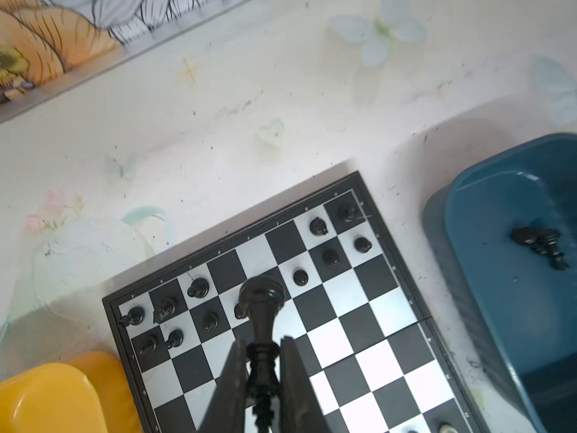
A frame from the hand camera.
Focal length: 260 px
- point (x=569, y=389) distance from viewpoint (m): 0.300
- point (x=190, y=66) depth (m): 0.333
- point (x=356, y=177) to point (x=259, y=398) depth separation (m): 0.229
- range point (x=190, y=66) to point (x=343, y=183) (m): 0.246
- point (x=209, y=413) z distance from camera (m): 0.063
